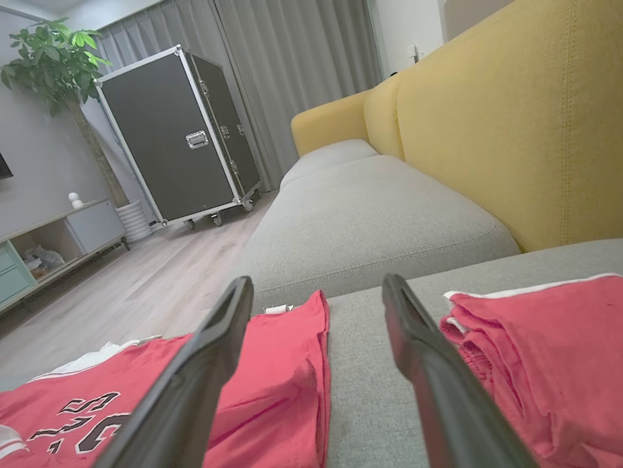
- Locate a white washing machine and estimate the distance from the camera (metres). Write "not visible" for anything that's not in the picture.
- not visible
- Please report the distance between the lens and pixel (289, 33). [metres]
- Approximately 3.2 metres.
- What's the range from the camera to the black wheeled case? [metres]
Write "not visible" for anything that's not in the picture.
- Approximately 2.5 metres.
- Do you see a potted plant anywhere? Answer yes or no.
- Yes.
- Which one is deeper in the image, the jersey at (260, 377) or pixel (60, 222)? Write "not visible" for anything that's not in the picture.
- Pixel (60, 222).
